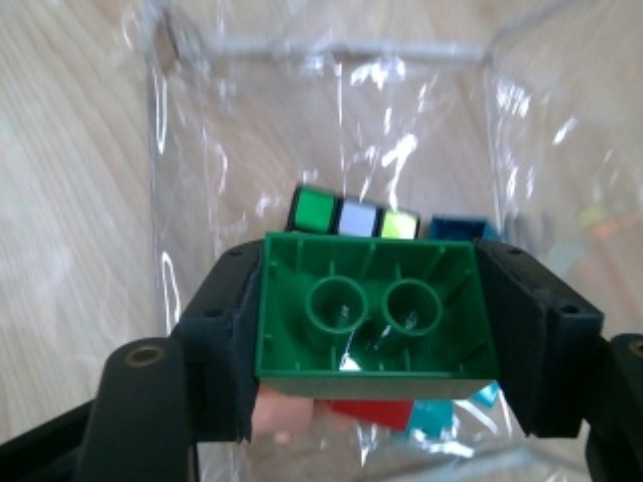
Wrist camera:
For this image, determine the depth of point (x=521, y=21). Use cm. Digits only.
27.7
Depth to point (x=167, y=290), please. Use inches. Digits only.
8.7
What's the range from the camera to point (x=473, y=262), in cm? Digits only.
9.2
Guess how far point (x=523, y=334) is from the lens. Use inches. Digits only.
2.9
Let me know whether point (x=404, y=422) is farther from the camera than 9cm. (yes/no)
yes
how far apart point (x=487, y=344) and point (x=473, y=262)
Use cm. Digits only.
1.8
